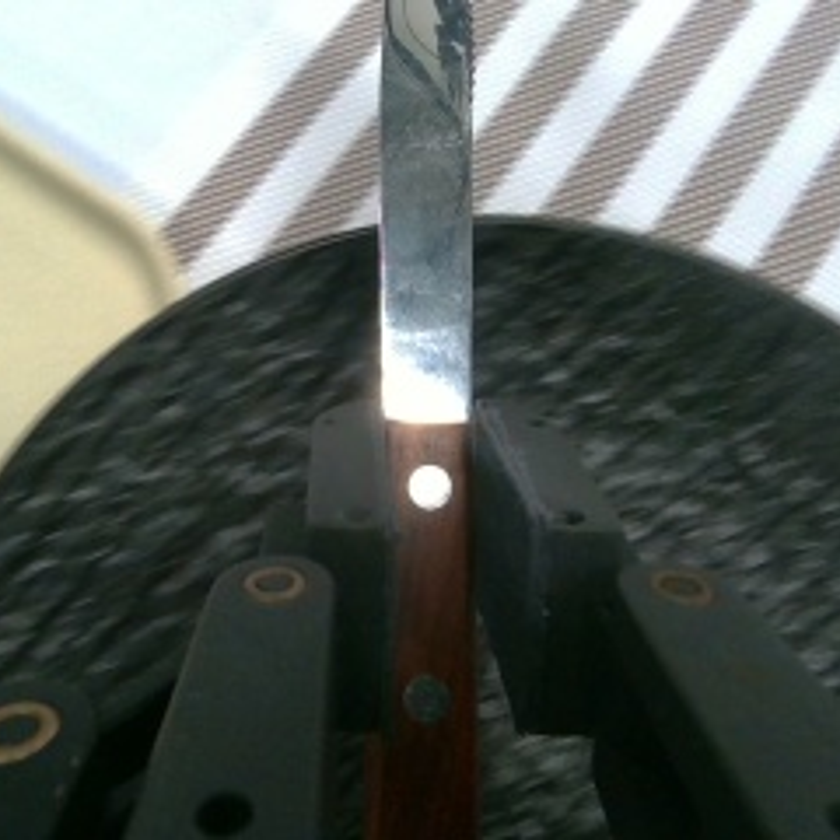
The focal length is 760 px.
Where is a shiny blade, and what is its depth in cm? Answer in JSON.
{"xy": [411, 166], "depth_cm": 9.9}
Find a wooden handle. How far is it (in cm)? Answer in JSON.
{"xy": [421, 754], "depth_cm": 8.7}
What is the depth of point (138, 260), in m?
0.165
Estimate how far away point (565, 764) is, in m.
0.133
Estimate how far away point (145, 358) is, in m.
0.142
